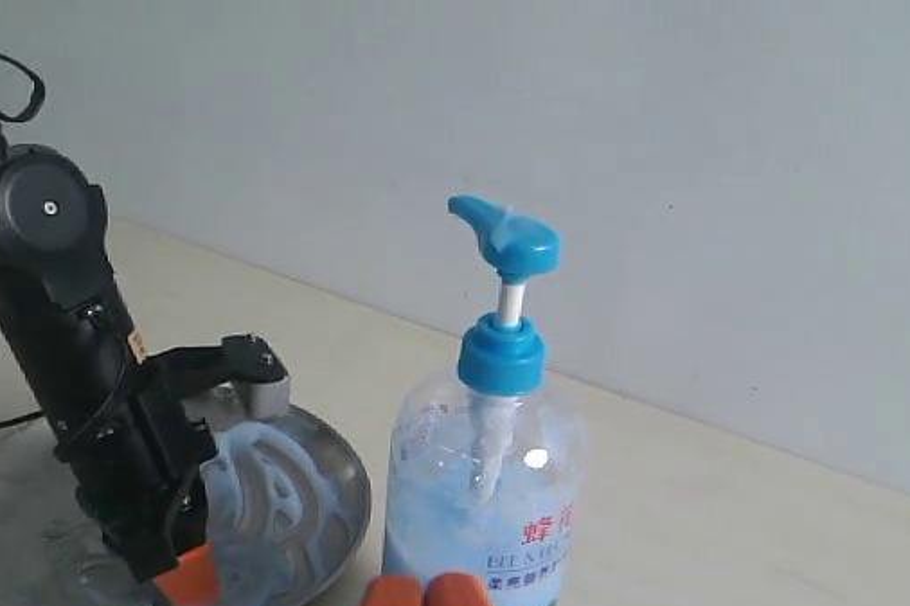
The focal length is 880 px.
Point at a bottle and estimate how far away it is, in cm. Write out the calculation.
Location: (488, 488)
Opposite edges: (400, 412), (582, 443)
Size in pixels = sqrt((582 - 400)^2 + (443 - 412)^2) = 185 px
Real size ≈ 8.2 cm
Depth = focal length * real size / size in pixels = 880 * 8.2 / 185 = 39.0 cm
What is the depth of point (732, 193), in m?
0.627
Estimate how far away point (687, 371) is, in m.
0.710
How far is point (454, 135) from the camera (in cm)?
72.3
